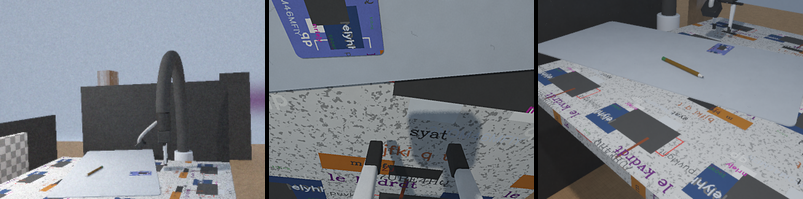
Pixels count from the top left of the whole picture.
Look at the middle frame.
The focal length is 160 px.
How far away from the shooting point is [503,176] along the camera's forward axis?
17.9cm

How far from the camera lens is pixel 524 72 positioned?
105 mm

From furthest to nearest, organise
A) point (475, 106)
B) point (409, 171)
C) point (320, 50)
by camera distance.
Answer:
point (409, 171), point (475, 106), point (320, 50)

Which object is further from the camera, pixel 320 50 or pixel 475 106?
pixel 475 106

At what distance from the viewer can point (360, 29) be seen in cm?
8.8

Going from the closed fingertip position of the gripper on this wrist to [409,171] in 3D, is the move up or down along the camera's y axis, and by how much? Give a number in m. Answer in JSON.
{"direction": "down", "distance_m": 0.047}

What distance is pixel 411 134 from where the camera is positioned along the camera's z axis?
0.466ft

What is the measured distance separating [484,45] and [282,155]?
208 mm

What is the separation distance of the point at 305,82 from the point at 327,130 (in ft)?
0.166

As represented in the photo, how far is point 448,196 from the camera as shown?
211mm

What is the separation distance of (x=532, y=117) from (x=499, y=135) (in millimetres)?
29

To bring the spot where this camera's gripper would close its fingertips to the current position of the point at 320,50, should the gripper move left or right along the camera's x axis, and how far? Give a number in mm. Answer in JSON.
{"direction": "left", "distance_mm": 58}

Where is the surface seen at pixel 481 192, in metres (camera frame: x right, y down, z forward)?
(0.102, 0.119, 0.203)

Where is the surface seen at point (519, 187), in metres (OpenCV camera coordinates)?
(0.142, 0.106, 0.192)

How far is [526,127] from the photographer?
13.3 cm

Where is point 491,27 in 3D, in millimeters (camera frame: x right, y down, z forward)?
(49, -39, 87)

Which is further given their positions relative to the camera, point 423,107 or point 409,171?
point 409,171

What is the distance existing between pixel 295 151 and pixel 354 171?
2.54 inches

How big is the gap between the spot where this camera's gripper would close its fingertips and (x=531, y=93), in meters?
0.091

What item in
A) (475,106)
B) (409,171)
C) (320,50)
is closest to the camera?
(320,50)

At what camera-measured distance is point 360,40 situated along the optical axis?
0.300ft

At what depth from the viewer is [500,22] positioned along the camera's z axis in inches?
3.34

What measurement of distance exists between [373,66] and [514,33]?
0.083 metres

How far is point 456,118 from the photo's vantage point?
12.9 centimetres

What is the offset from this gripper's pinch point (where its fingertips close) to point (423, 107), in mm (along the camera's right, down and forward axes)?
(8, -27, 13)

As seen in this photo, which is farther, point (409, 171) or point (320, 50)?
point (409, 171)

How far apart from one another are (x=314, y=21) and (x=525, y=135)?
0.180 meters
